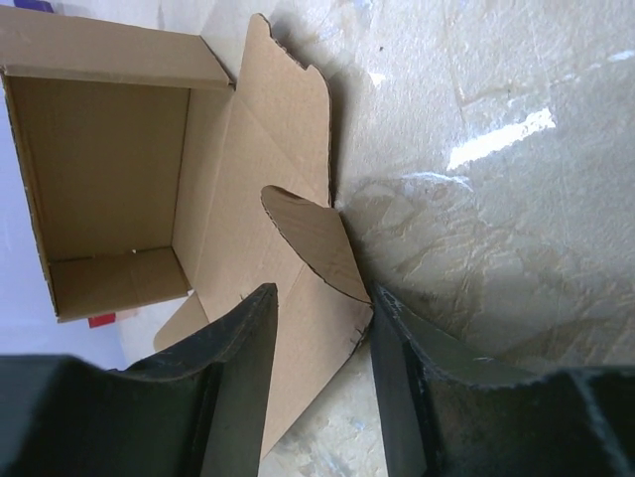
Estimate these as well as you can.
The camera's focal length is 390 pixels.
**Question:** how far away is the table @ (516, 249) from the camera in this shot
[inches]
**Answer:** 4.1 in.

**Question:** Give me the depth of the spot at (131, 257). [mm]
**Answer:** 307 mm.

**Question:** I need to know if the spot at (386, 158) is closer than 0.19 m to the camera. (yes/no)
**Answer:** Yes.

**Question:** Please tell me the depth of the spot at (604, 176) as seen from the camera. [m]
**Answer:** 0.086 m.

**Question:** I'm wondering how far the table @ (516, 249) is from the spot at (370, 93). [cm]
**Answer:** 6.9 cm.

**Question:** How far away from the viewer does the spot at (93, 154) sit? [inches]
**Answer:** 9.0 in.

